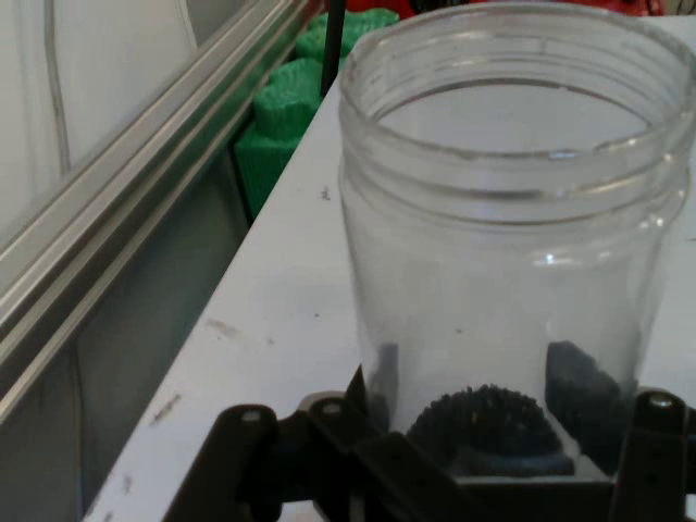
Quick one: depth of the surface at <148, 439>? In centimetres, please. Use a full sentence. The range from the camera to the surface at <148, 439> is 29.9 cm.
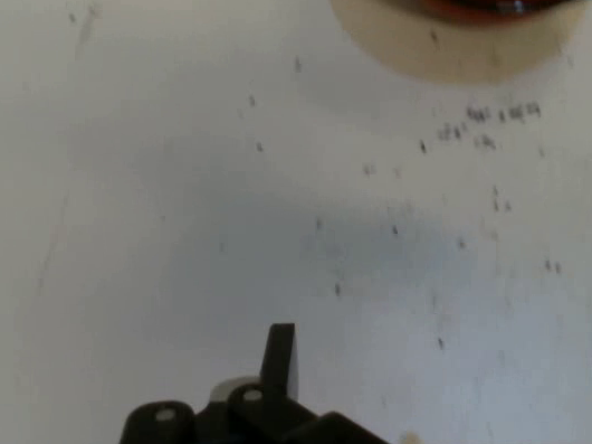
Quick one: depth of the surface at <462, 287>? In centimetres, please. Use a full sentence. The range from the camera to the surface at <462, 287> is 34.1 cm.
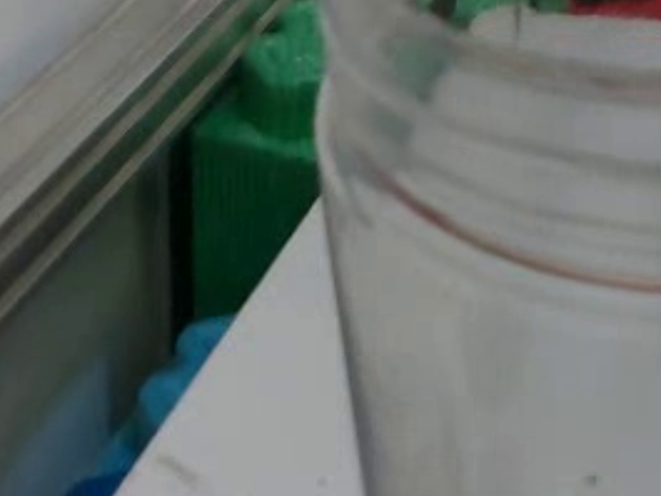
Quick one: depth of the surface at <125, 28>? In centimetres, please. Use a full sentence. The range from the camera to the surface at <125, 28> is 82.1 cm.
